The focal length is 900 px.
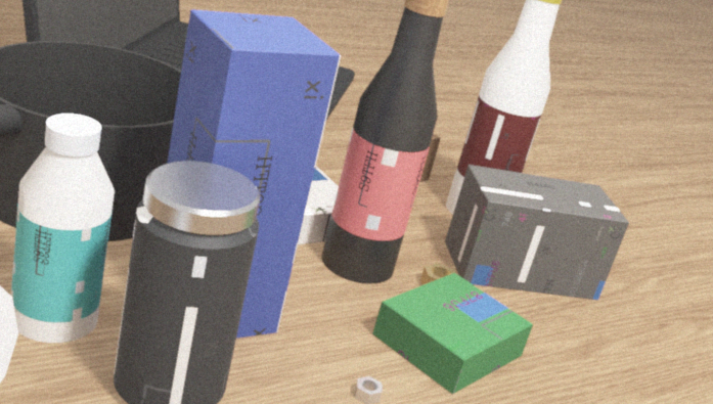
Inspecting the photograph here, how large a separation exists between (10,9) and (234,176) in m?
0.71

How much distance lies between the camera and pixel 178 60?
1.02 m

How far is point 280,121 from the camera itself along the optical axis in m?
0.54

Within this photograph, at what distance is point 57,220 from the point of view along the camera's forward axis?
0.53 meters

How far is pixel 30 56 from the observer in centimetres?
74.4

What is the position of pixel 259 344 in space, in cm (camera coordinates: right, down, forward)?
(-6.5, 9.5, 60.8)

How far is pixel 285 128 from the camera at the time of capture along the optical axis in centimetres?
54.3

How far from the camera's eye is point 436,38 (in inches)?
25.26

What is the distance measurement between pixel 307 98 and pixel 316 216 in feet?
0.68

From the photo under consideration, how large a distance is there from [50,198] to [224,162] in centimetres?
10.0

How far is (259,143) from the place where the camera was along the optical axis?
0.54 metres

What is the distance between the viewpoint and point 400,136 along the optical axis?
65.2cm

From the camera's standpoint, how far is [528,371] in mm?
650

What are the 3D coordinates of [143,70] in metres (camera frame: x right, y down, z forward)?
(-0.182, -0.113, 0.776)

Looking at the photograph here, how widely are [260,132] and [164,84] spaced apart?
0.874ft

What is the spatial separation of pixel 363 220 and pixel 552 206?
16.1cm

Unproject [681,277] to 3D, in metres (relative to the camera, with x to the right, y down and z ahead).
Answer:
(0.307, 0.072, 0.847)
